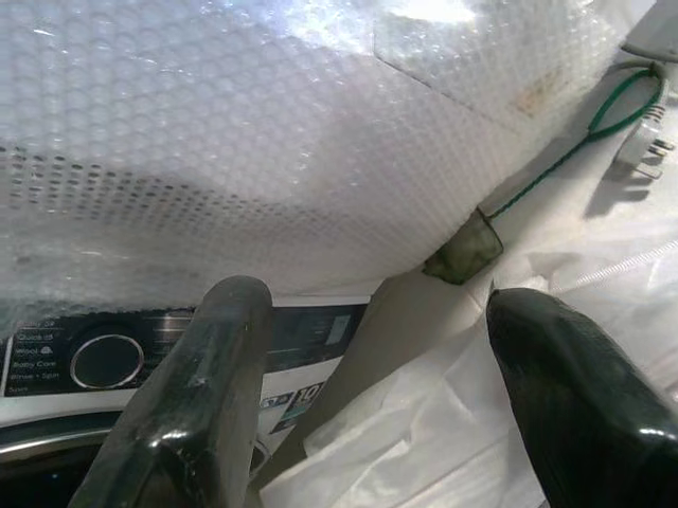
Of point (x=343, y=303) and point (x=43, y=436), the camera is farther from point (x=343, y=303).
The range from the camera to point (x=373, y=258) is 38 cm.
Taking depth into account, point (x=373, y=258) and point (x=43, y=436) are 29 cm apart.
The distance separating point (x=445, y=313) and point (x=42, y=340) is roughly 43 cm.
Point (x=445, y=313) sits 55 cm from the camera.
Measured point to point, point (x=42, y=420) and point (x=543, y=245) are 48 cm apart.
Seen from the camera, of point (x=543, y=245) and point (x=42, y=420) the further one is point (x=543, y=245).
Point (x=42, y=340) appears at a camera distance of 28 cm.
